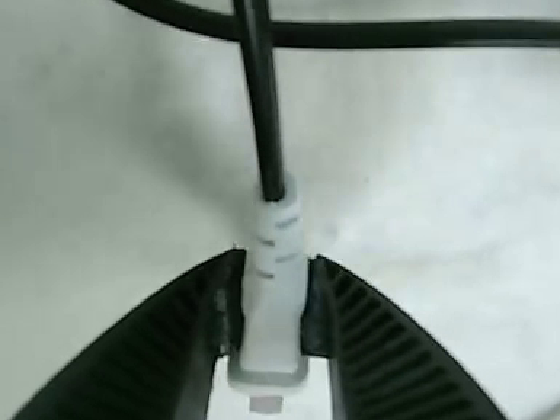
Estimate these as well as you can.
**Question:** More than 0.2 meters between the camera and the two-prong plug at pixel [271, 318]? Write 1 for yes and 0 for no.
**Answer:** 0

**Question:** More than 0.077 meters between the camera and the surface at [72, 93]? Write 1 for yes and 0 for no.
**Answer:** 1

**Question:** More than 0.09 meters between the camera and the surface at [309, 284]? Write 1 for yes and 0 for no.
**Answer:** 1

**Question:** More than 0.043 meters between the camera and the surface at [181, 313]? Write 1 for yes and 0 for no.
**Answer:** 1

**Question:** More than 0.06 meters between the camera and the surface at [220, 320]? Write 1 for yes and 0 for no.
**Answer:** 1

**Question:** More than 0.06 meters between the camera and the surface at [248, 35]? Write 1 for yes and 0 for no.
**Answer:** 1

